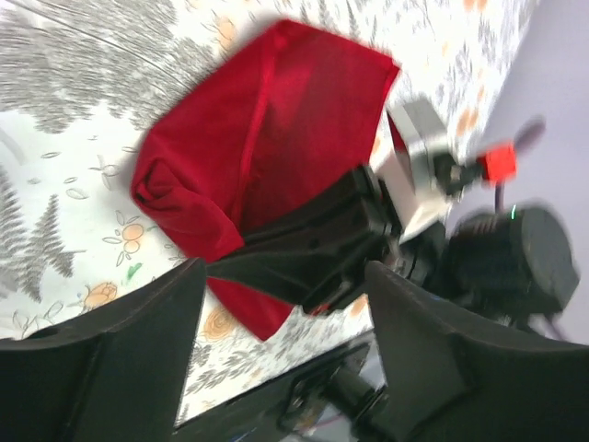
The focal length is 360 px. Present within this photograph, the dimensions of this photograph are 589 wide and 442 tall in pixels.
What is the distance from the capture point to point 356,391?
50.0 cm

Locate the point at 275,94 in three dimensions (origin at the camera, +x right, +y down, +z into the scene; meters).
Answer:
(-0.008, -0.090, 0.248)

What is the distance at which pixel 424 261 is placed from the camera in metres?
0.257

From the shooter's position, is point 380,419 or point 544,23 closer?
point 380,419

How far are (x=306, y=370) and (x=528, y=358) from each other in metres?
0.457

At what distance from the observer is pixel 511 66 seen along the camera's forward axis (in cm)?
61.0

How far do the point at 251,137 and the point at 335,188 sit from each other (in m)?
0.066

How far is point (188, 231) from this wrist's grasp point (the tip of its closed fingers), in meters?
0.092

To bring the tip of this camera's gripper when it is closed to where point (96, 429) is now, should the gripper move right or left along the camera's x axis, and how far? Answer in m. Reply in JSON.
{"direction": "left", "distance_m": 0.038}

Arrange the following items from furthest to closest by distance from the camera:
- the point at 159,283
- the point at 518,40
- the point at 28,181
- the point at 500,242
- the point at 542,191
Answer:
1. the point at 542,191
2. the point at 518,40
3. the point at 500,242
4. the point at 28,181
5. the point at 159,283

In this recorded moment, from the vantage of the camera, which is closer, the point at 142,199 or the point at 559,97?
the point at 142,199

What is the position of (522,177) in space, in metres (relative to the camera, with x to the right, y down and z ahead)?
(0.400, -0.080, 0.608)

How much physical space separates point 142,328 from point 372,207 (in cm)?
15.9

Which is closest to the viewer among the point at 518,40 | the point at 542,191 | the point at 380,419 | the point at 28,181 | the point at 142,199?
the point at 28,181

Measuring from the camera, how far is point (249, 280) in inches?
10.15

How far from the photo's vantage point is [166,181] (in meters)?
0.202

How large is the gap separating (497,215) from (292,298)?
0.498 ft

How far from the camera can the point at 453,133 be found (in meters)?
0.516

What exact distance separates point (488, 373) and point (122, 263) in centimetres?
20.9

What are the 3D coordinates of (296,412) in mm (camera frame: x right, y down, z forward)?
(13, 262, 499)

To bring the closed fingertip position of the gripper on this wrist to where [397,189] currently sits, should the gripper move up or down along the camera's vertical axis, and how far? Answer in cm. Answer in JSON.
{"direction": "up", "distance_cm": 4.0}

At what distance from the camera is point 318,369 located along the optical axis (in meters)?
0.499

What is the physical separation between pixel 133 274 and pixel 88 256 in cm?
3.3

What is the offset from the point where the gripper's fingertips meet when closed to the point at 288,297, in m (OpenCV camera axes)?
(0.002, 0.036, 0.116)

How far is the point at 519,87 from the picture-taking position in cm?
60.5

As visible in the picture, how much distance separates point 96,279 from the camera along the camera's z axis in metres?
0.212

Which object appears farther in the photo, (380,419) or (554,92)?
(554,92)
